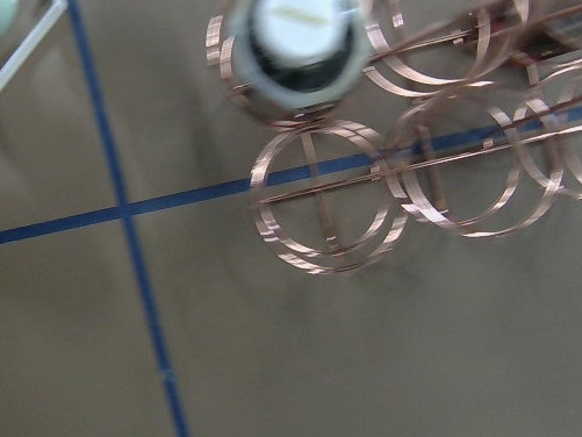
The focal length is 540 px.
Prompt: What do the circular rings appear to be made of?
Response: Copper-coloured metal

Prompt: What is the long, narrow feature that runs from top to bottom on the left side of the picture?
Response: It is a blue line marked on the surface.

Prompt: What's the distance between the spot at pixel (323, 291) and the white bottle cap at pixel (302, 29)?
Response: 25.6 cm

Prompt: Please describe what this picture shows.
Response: The picture shows a copper-coloured rack of rings holding a blurry container with a whitish top, above a greyish-brown surface marked with crossing blue lines.

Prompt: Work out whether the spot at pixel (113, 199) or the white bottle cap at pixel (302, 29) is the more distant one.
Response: The spot at pixel (113, 199)

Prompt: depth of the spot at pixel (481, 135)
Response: 41.3 cm

